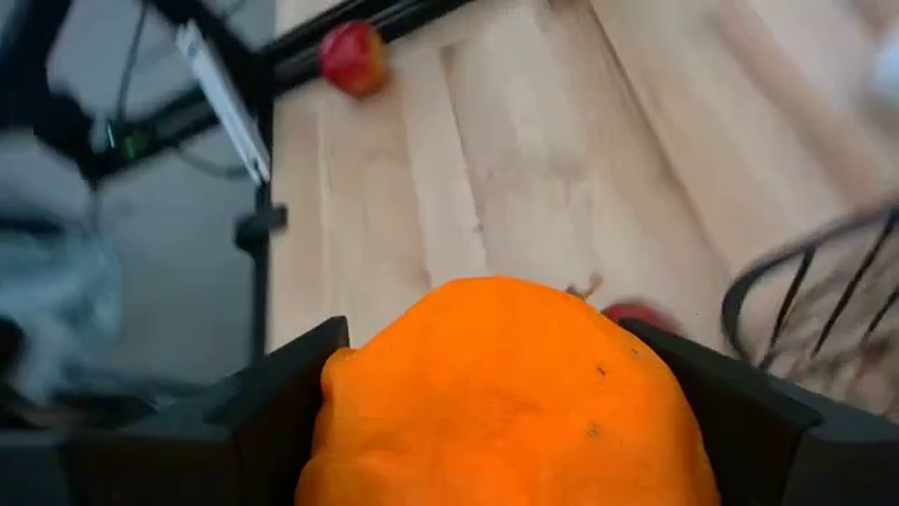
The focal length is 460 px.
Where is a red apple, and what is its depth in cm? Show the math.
Location: (354, 48)
Edge pixels: (320, 59), (386, 59)
Apparent span = 386 - 320 = 66 px
Real span: about 6.0 cm
Depth = focal length * real span / apparent span = 460 * 6.0 / 66 = 41.8 cm
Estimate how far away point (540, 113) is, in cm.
35.9
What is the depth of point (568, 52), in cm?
37.2
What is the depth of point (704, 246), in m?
0.275
